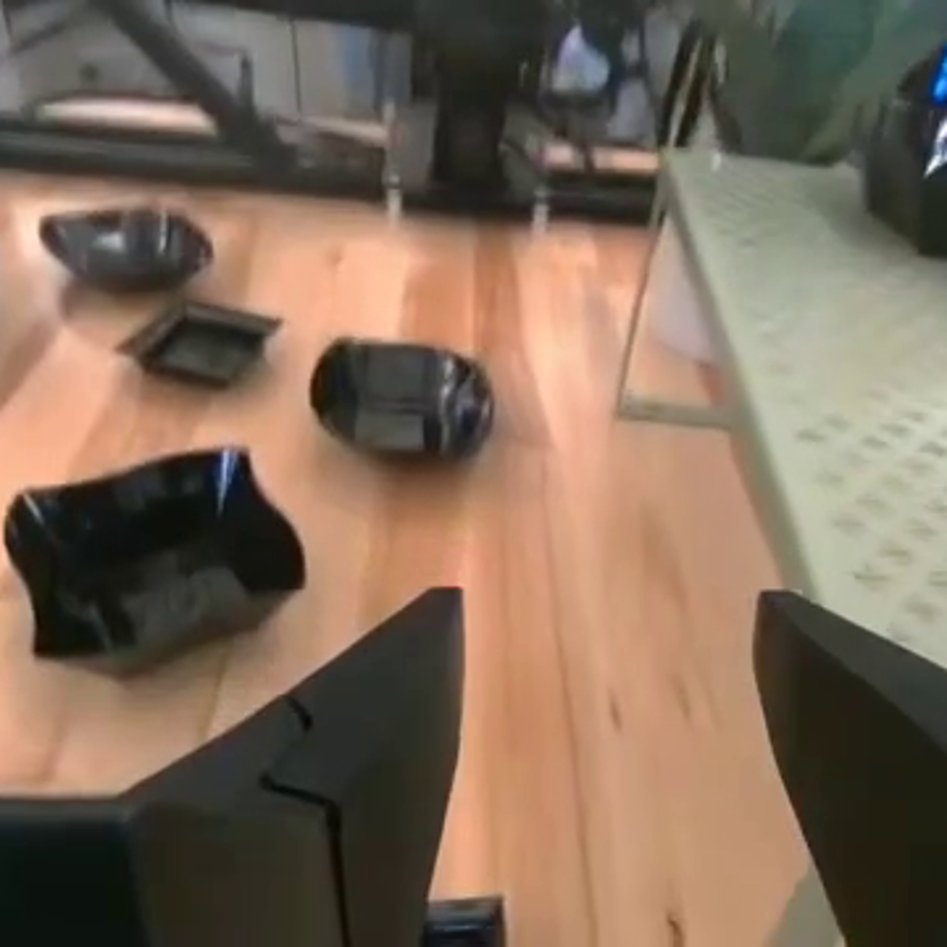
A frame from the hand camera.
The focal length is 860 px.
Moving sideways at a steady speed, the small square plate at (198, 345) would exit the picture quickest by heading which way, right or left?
left
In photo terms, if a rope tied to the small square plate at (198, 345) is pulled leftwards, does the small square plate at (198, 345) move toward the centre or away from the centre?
away from the centre
